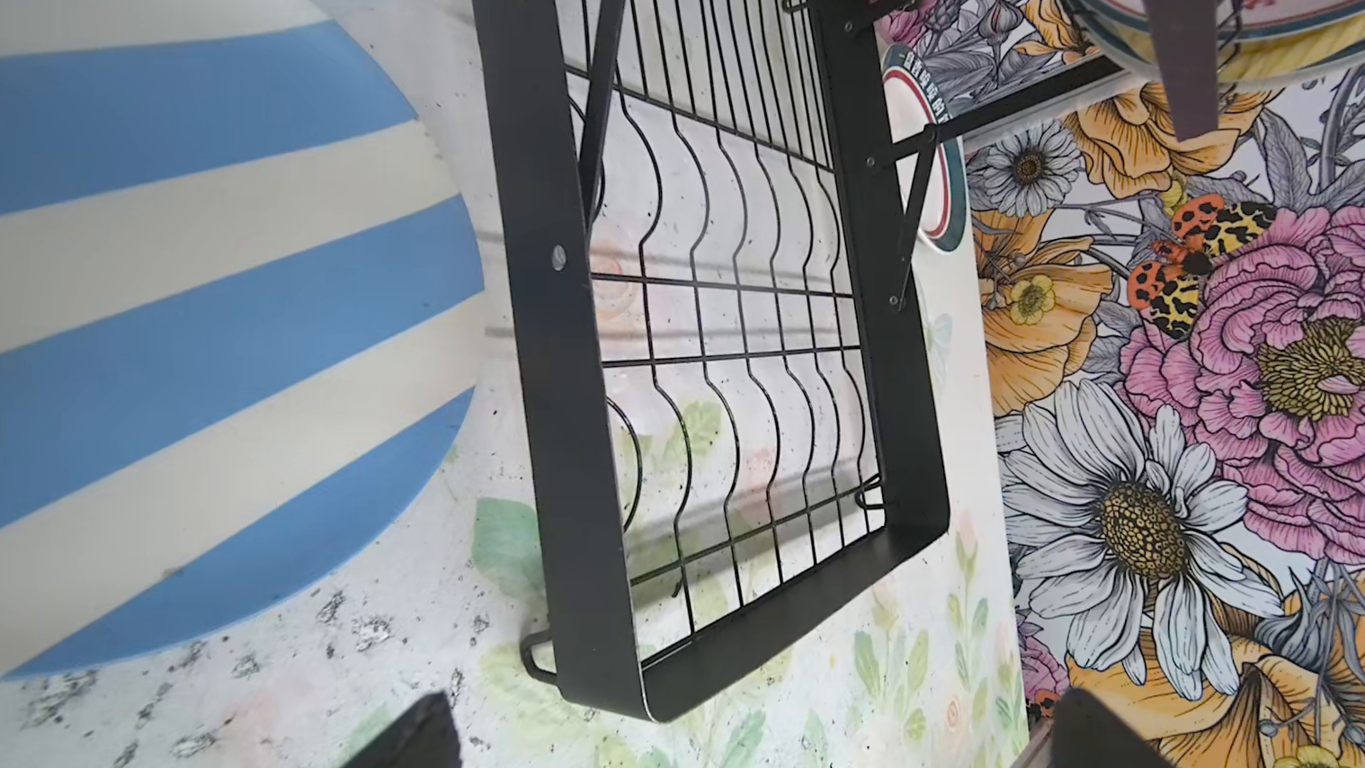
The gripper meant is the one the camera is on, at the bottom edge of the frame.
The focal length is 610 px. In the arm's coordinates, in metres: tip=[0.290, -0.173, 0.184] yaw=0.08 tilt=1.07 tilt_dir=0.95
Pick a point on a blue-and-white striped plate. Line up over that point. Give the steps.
Blue-and-white striped plate: pixel (152, 286)
Where the gripper would land: (355, 648)
Error right in the image: about -0.068 m
Error up in the image: about 0.097 m
Image right, in the arm's axes = (cos(yaw), sin(yaw)) = (cos(0.08), sin(0.08)) = (0.997, 0.080)
Image up, in the arm's axes = (-sin(yaw), cos(yaw)) = (-0.080, 0.997)
Move = error right * image right + error up * image up = -0.068 * (0.997, 0.080) + 0.097 * (-0.080, 0.997) = (-0.076, 0.091) m
Target = tip + move = (0.290, -0.173) + (-0.076, 0.091) = (0.214, -0.082) m
Distance to move = sqrt((-0.076)^2 + 0.091^2) = 0.119 m
Already lined up (within 0.02 m)? 0.119 >= 0.02, so no
